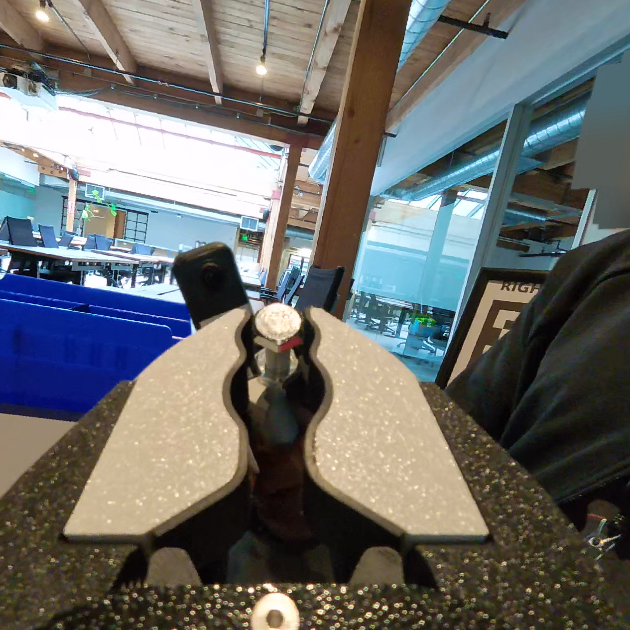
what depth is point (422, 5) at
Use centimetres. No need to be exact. Somewhere near 263 centimetres.
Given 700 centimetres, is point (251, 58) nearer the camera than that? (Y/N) Y.
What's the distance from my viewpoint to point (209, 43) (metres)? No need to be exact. Estimated at 4.61 metres.
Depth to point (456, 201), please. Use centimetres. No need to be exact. Point (456, 201) sits about 492 centimetres away.
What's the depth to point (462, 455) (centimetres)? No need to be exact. The camera is 8 centimetres from point (462, 455).
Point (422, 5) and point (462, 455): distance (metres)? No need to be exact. I'd say 3.20 metres.
